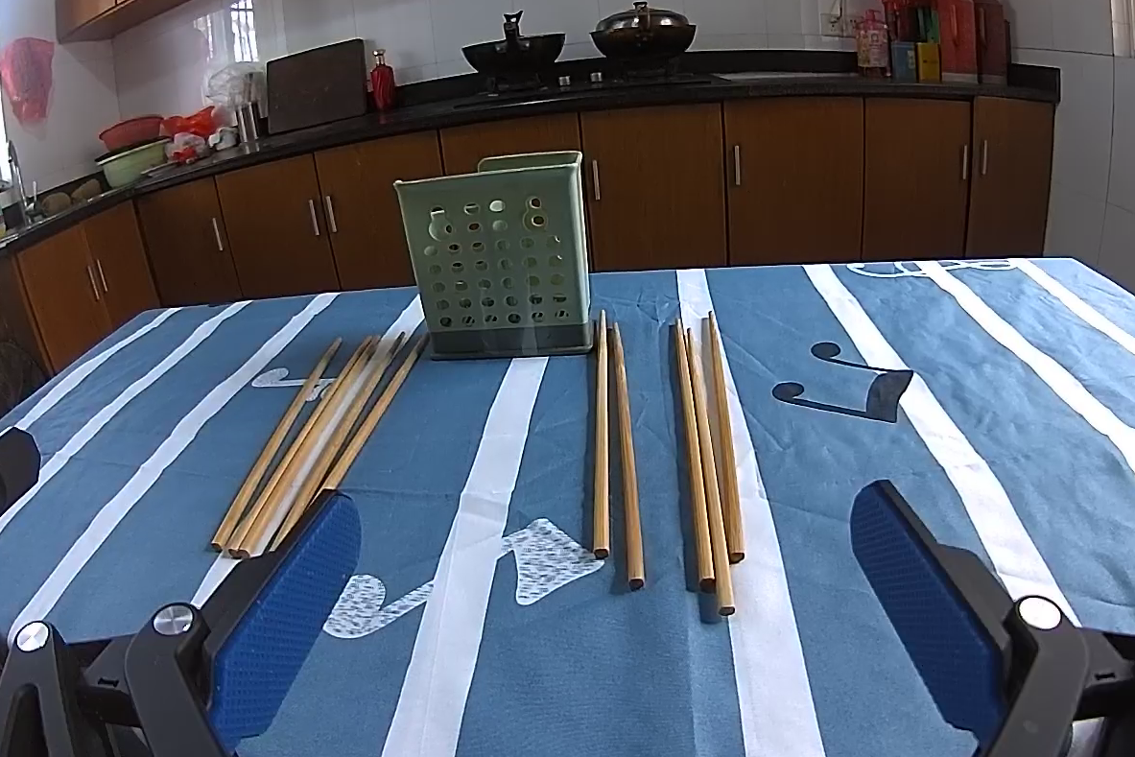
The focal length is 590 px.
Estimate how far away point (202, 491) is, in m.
0.304
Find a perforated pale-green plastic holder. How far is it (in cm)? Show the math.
Location: (499, 236)
Edge pixels: (411, 261), (585, 251)
Span in pixels = sqrt((585 - 411)^2 + (261 - 251)^2) = 174 px
True span: about 13.0 cm
Distance = focal length * true span / span in pixels = 590 * 13.0 / 174 = 44.1 cm
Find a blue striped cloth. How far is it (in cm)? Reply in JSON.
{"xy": [493, 718], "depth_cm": 18.1}
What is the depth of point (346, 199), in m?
1.546
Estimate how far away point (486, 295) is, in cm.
43.5
